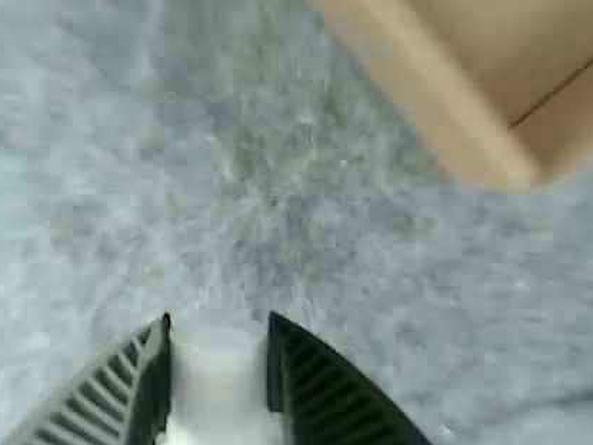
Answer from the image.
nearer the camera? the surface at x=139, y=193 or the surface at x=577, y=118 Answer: surface at x=577, y=118
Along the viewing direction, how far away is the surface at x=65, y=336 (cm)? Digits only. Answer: 17.6
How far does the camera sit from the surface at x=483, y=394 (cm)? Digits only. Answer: 17.9
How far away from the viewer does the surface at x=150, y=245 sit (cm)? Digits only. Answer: 17.2
